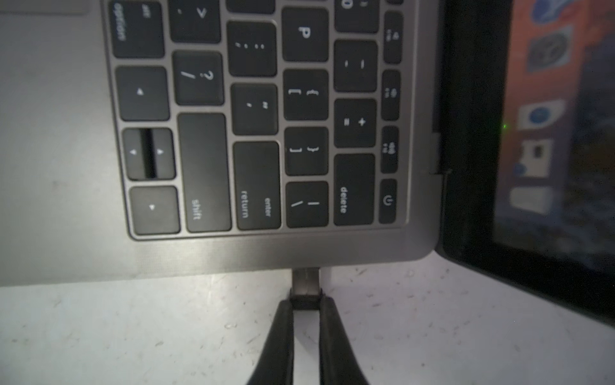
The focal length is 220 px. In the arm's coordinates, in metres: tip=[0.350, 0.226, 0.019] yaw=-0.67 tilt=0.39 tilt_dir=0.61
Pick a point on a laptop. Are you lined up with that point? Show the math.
Laptop: pixel (218, 135)
Where the gripper would land: (304, 309)
Gap right in the image ≈ -0.033 m
Gap up in the image ≈ 0.069 m
Image right, in the arm's axes = (cos(yaw), sin(yaw)) = (cos(-0.67), sin(-0.67)) = (0.784, -0.621)
Image up, in the arm's axes = (-sin(yaw), cos(yaw)) = (0.621, 0.784)
Move = gap right × image right + gap up × image up = -0.033 × (0.784, -0.621) + 0.069 × (0.621, 0.784) = (0.017, 0.075) m
Goal = tip + move = (0.350, 0.226) + (0.017, 0.075) = (0.367, 0.301) m
Length of the move = √(0.017² + 0.075²) = 0.077 m
Lined up (within 0.02 m)? 0.077 ≥ 0.02, so no
